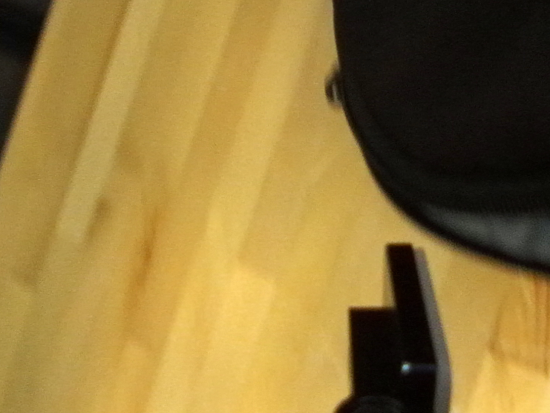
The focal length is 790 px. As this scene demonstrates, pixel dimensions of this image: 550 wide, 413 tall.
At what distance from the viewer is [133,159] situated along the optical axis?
46.3 cm

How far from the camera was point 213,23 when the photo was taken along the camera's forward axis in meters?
0.45

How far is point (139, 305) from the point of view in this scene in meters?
0.44

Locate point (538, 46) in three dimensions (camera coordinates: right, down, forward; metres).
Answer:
(0.077, -0.047, 0.225)

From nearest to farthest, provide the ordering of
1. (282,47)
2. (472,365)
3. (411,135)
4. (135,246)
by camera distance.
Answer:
(411,135)
(472,365)
(282,47)
(135,246)

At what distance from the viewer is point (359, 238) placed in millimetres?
369

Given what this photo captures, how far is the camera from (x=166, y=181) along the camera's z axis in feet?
1.46

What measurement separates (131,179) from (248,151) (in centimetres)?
8.4

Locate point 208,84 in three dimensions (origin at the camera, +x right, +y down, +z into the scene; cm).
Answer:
(-3.6, -6.8, 44.0)

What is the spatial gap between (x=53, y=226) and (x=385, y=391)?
41.1 centimetres

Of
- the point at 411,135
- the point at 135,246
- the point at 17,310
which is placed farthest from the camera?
the point at 17,310

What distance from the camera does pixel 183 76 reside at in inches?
17.74

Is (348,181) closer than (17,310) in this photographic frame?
Yes

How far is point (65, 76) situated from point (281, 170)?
185mm

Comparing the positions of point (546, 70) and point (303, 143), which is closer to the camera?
point (546, 70)

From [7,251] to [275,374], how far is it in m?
0.22

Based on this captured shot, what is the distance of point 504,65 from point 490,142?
0.95 inches

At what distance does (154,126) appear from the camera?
18.04 inches

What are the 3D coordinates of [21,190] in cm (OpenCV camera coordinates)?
(-16.2, -1.0, 51.8)

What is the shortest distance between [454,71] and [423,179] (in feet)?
0.12

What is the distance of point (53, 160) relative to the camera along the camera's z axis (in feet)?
1.65

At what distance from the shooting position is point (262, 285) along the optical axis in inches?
15.60

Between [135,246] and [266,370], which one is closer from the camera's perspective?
[266,370]
